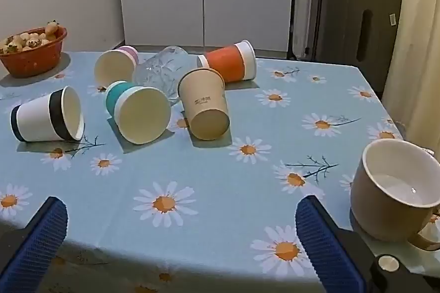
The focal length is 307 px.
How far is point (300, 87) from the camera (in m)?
0.52
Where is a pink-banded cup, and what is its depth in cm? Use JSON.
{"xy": [114, 65], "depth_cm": 51.8}
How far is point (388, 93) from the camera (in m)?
1.11
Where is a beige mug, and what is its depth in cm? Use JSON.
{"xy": [400, 190], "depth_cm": 26.1}
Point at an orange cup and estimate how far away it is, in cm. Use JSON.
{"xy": [228, 61], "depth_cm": 50.5}
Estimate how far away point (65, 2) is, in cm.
126.1
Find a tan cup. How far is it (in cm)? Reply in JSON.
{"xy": [206, 104], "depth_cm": 37.8}
